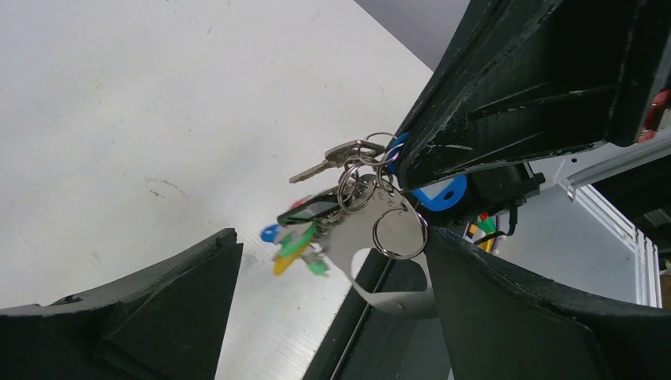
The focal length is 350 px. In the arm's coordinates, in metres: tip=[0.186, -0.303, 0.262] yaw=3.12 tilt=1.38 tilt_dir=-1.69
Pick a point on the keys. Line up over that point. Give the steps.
Keys: pixel (317, 226)
Spot straight below the gripper: (320, 247)
Gap right in the image: about -0.005 m
Gap up in the image: about 0.008 m
Image right, in the arm's axes = (cos(yaw), sin(yaw)) = (cos(3.12), sin(3.12)) = (-1.000, 0.022)
Image up, in the arm's axes = (-sin(yaw), cos(yaw)) = (-0.022, -1.000)
Move = gap right * image right + gap up * image up = -0.005 * (-1.000, 0.022) + 0.008 * (-0.022, -1.000) = (0.005, -0.008) m
New position = tip + move = (0.186, -0.303) + (0.005, -0.008) = (0.191, -0.311) m
Length of the move = sqrt(0.005^2 + (-0.008)^2) = 0.009 m
Lined up already (within 0.02 m)? 0.009 < 0.02, so yes
